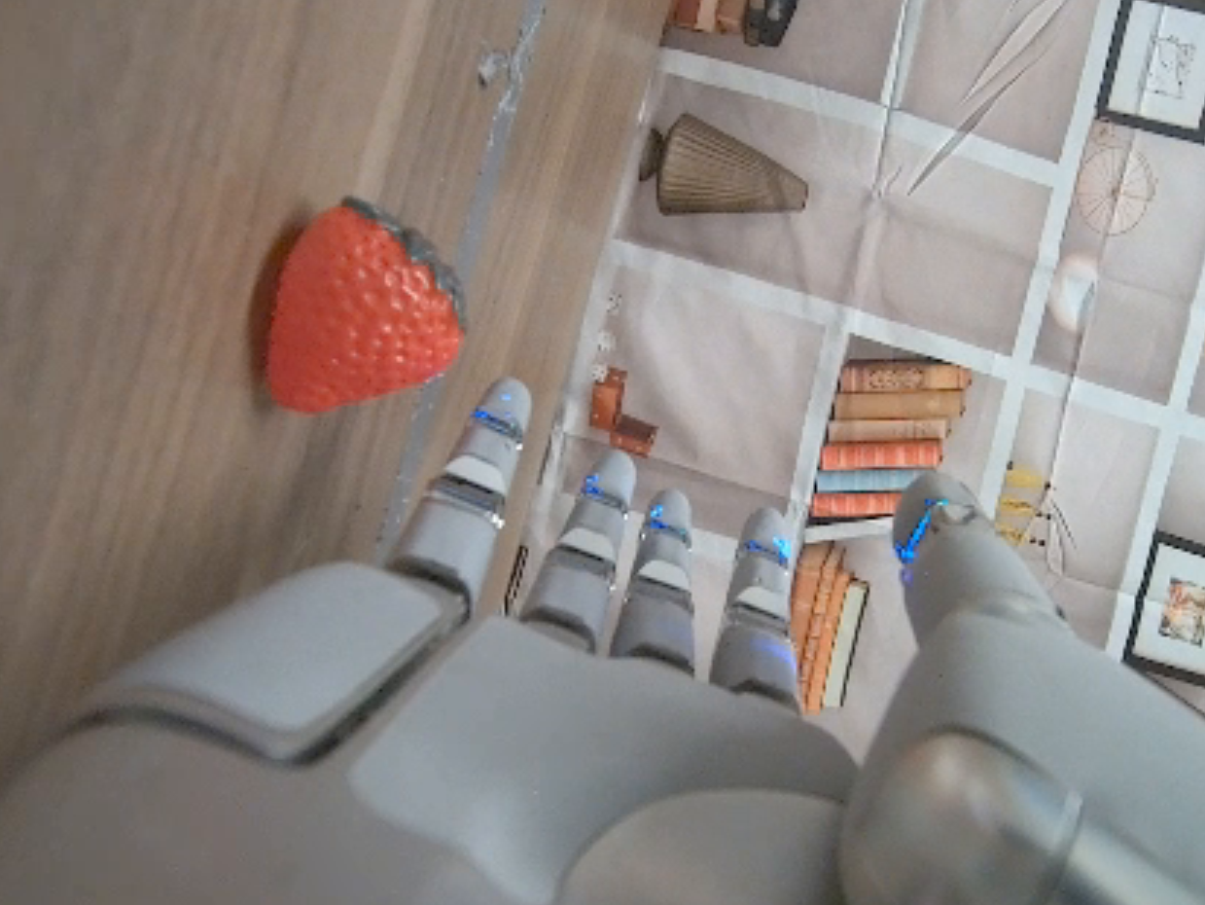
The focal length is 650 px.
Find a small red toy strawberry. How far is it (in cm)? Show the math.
Pixel: (366, 316)
Edges: (273, 323), (449, 272)
Size in the image = sqrt((449 - 273)**2 + (323 - 272)**2) = 183 px
Actual size ~ 4.0 cm
Depth = focal length * actual size / size in the image = 650 * 4.0 / 183 = 14.2 cm
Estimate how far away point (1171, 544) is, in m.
0.556
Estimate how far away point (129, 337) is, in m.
0.118
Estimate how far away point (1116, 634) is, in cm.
55.9
